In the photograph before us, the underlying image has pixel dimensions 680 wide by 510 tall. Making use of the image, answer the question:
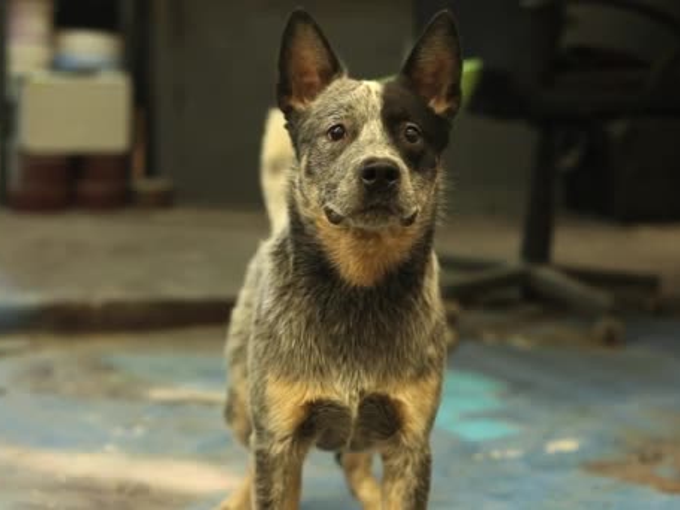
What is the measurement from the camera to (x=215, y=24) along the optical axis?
5.17m

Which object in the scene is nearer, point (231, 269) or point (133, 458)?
point (133, 458)

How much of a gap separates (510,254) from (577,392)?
152cm

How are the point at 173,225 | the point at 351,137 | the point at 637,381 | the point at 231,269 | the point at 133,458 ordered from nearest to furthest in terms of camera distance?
the point at 351,137 < the point at 133,458 < the point at 637,381 < the point at 231,269 < the point at 173,225

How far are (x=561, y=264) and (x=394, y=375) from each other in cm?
227

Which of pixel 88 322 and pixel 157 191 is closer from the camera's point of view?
pixel 88 322

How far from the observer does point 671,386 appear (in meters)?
2.79

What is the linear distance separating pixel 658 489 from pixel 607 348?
105 cm

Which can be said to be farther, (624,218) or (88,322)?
(624,218)

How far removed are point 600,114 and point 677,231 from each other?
6.00ft

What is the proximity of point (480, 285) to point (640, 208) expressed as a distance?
1.91 m

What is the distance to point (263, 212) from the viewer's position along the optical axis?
4.90m

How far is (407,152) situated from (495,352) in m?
1.63

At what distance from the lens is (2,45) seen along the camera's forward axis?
4.73 metres

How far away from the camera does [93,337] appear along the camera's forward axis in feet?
10.3

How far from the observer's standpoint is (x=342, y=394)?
1.58m

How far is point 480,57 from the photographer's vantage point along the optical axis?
3088mm

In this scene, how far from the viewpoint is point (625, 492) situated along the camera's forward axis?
2088mm

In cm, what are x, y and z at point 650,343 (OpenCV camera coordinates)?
(88, 25, 317)

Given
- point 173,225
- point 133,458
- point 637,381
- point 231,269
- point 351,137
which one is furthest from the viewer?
point 173,225

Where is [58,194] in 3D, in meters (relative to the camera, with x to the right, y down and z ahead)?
(-1.21, -0.26, 4.80)

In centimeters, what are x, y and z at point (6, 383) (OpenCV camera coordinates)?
(-80, 31, 270)

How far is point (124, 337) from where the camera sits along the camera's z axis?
314cm
